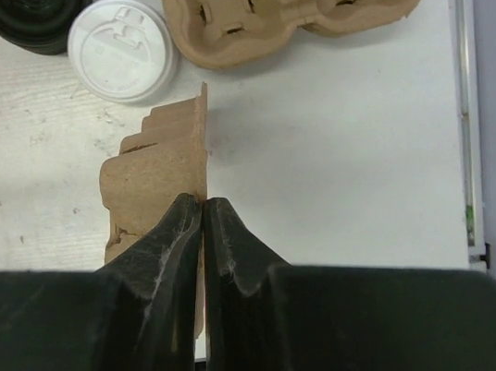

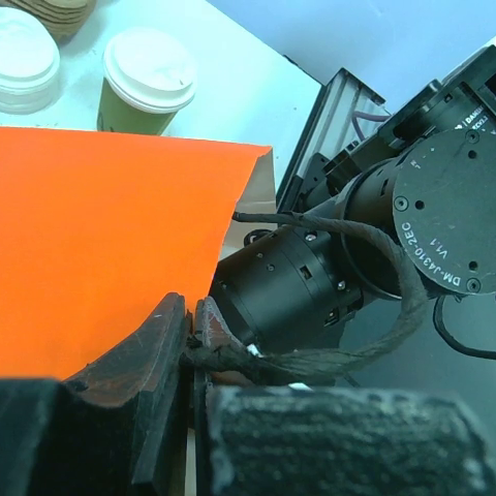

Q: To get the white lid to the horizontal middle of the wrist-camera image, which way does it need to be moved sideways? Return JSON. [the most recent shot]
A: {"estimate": "right"}
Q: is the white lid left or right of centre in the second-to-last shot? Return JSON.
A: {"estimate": "left"}
